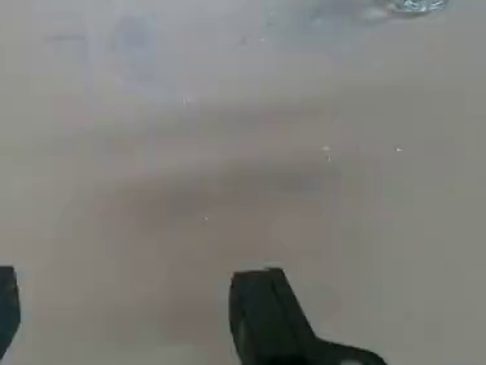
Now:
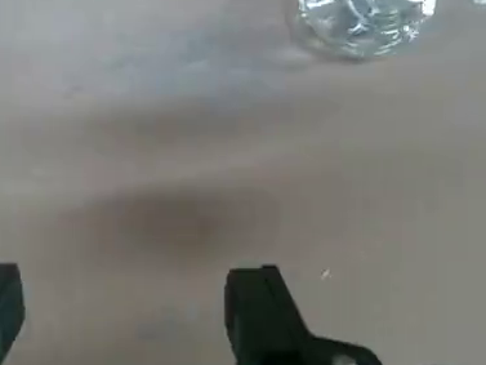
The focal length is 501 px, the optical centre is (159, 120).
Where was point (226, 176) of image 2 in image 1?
[335, 88]
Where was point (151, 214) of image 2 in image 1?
[289, 113]
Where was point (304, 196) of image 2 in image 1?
[384, 100]
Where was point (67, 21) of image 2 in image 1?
out of view
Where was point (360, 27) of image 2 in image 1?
out of view
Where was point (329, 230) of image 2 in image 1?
[399, 121]
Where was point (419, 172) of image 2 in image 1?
[457, 84]
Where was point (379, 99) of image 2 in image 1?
[431, 39]
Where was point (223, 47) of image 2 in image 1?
[333, 9]
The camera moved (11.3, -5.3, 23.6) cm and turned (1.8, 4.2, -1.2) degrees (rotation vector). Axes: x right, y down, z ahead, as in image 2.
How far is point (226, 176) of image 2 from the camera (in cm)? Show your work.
Match in image 1: (335, 88)
Lens distortion: small
Without the rotation = (335, 88) rotated by (-1.8, -4.2, 1.2) degrees = (295, 108)
Disparity in x = 295 - 226 = 69 px
Pixels from centre = 295 - 159 = 136 px
Depth = (focal length * move right - pixels from centre * move ahead) / disparity = (501 * 11.3 - 136 * 23.6) / 69 = (5661.3 - 3209.6) / 69 = 2451.7 / 69 = 35.5 cm
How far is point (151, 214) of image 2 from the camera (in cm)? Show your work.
Match in image 1: (289, 113)
Lens distortion: small
Without the rotation = (289, 113) rotated by (-1.8, -4.2, 1.2) degrees = (250, 131)
Disparity in x = 250 - 151 = 99 px
Pixels from centre = 250 - 159 = 91 px
Depth = (focal length * move right - pixels from centre * move ahead) / disparity = (501 * 11.3 - 91 * 23.6) / 99 = (5661.3 - 2147.6) / 99 = 3513.7 / 99 = 35.5 cm
